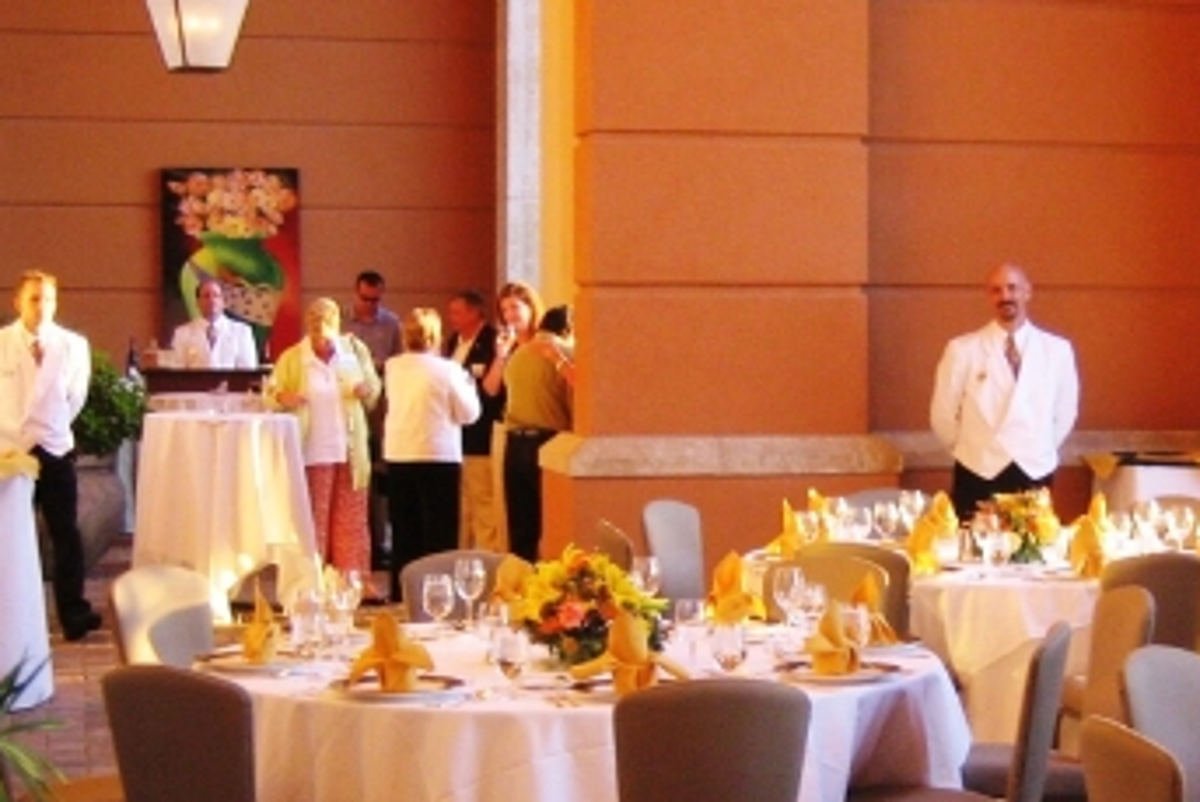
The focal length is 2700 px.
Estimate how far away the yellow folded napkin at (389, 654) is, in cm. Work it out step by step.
Edges: (387, 605), (353, 683)
Actual size: about 18.7 cm
Size in pixels = sqrt((387 - 353)^2 + (683 - 605)^2) = 85 px
Distance from the camera = focal length * actual size / size in pixels = 2700 * 18.7 / 85 = 594.0 cm
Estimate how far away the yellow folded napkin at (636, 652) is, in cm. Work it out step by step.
Edges: (615, 616), (688, 677)
Actual size: about 21.2 cm
Size in pixels = sqrt((688 - 615)^2 + (677 - 616)^2) = 95 px
Distance from the camera = focal length * actual size / size in pixels = 2700 * 21.2 / 95 = 602.5 cm
